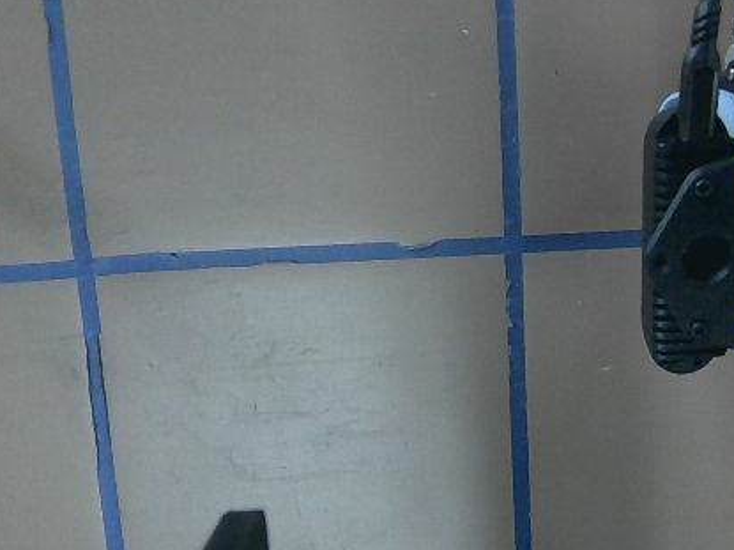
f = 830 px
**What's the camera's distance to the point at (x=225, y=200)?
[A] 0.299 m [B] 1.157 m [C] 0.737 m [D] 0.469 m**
D

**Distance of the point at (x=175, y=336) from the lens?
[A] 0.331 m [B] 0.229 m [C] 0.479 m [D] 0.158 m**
C

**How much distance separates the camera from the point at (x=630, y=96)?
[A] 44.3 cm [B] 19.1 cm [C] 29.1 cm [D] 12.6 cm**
A

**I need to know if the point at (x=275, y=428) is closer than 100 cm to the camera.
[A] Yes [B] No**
A

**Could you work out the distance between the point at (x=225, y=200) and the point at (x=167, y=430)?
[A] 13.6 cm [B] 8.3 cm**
A

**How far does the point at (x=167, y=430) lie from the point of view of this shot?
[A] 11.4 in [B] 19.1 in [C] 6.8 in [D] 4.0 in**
B

